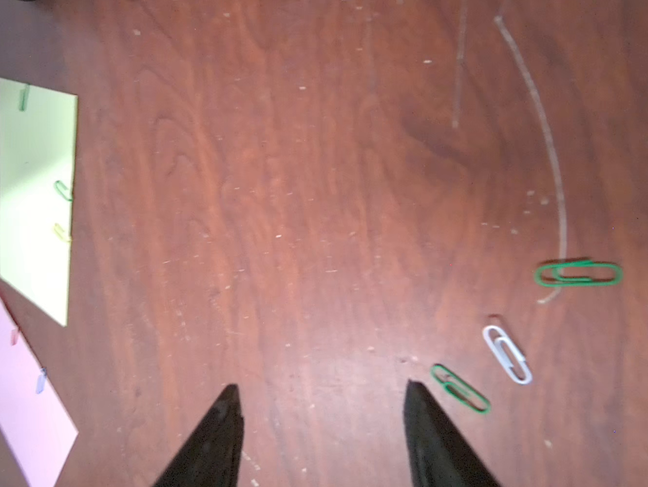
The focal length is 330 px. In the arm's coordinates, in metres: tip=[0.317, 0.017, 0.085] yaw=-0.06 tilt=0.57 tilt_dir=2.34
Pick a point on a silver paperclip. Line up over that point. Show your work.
Silver paperclip: pixel (494, 342)
Where the gripper would land: (395, 310)
Error right in the image ≈ 0.045 m
Error up in the image ≈ -0.006 m
Image right, in the arm's axes = (cos(yaw), sin(yaw)) = (cos(-0.06), sin(-0.06)) = (0.998, -0.060)
Image up, in the arm's axes = (-sin(yaw), cos(yaw)) = (0.060, 0.998)
Move = error right * image right + error up * image up = 0.045 * (0.998, -0.060) + (-0.006) * (0.060, 0.998) = (0.045, -0.009) m
Target = tip + move = (0.317, 0.017) + (0.045, -0.009) = (0.362, 0.008) m
Distance to move = sqrt(0.045^2 + (-0.009)^2) = 0.046 m
Lined up to begin with (within 0.02 m)? 0.046 >= 0.02, so no
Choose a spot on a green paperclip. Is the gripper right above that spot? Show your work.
Green paperclip: pixel (455, 385)
Where the gripper would land: (395, 310)
Error right in the image ≈ 0.030 m
Error up in the image ≈ -0.029 m
Image right, in the arm's axes = (cos(yaw), sin(yaw)) = (cos(-0.06), sin(-0.06)) = (0.998, -0.060)
Image up, in the arm's axes = (-sin(yaw), cos(yaw)) = (0.060, 0.998)
Move = error right * image right + error up * image up = 0.030 * (0.998, -0.060) + (-0.029) * (0.060, 0.998) = (0.028, -0.031) m
Target = tip + move = (0.317, 0.017) + (0.028, -0.031) = (0.345, -0.014) m
Distance to move = sqrt(0.028^2 + (-0.031)^2) = 0.042 m
Lined up (within 0.02 m)? 0.042 >= 0.02, so no
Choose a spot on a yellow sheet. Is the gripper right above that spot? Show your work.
Yellow sheet: pixel (36, 133)
Where the gripper would land: (395, 310)
Error right in the image ≈ -0.349 m
Error up in the image ≈ 0.102 m
Image right, in the arm's axes = (cos(yaw), sin(yaw)) = (cos(-0.06), sin(-0.06)) = (0.998, -0.060)
Image up, in the arm's axes = (-sin(yaw), cos(yaw)) = (0.060, 0.998)
Move = error right * image right + error up * image up = -0.349 * (0.998, -0.060) + 0.102 * (0.060, 0.998) = (-0.342, 0.123) m
Target = tip + move = (0.317, 0.017) + (-0.342, 0.123) = (-0.025, 0.140) m
Distance to move = sqrt((-0.342)^2 + 0.123^2) = 0.363 m
Lined up (within 0.02 m)? 0.363 >= 0.02, so no
